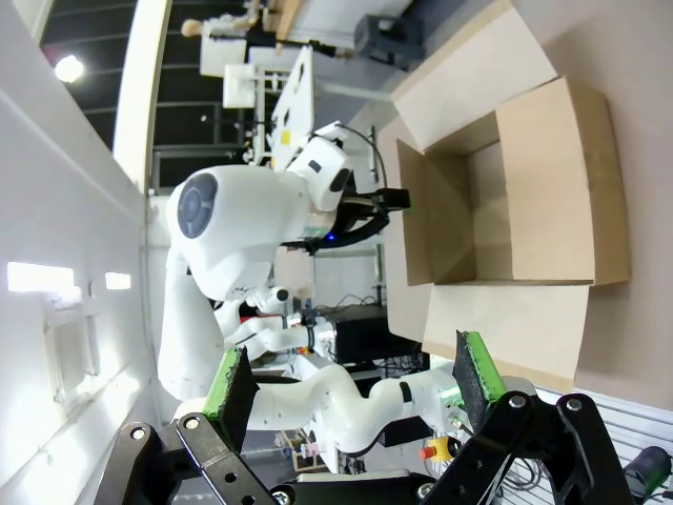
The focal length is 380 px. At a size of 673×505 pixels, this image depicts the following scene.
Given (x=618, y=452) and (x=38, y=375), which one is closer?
(x=618, y=452)

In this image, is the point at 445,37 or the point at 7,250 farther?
the point at 445,37

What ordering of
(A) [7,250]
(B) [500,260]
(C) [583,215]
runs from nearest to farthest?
1. (C) [583,215]
2. (B) [500,260]
3. (A) [7,250]

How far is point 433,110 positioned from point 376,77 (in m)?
2.59

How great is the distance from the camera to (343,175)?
0.46 m

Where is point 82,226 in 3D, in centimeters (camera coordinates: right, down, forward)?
(-185.8, -24.0, 236.3)

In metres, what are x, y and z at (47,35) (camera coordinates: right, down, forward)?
(-3.698, -2.865, 3.234)

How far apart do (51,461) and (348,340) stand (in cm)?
181.6

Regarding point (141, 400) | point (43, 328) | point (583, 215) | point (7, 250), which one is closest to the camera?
point (583, 215)

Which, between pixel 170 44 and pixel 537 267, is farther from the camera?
pixel 170 44

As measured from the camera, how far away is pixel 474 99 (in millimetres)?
527

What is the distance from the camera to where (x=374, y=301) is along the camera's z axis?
9.810ft

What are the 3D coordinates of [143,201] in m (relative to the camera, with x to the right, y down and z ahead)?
(-2.319, -0.695, 4.159)

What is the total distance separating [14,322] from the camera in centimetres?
135.0

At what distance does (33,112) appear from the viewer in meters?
1.40

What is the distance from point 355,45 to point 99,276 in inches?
103.91

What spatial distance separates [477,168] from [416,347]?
5.451ft

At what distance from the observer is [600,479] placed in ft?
0.22

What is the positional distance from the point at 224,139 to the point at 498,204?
15.906 feet

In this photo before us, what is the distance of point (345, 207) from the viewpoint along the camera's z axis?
49.9cm

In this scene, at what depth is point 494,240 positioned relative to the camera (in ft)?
2.15

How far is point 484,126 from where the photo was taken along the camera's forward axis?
1.851 feet

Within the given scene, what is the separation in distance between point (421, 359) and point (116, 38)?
15.970 feet
